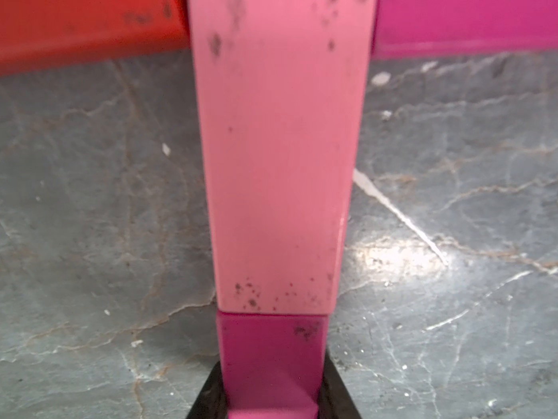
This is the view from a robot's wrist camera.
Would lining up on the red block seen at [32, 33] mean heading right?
No.

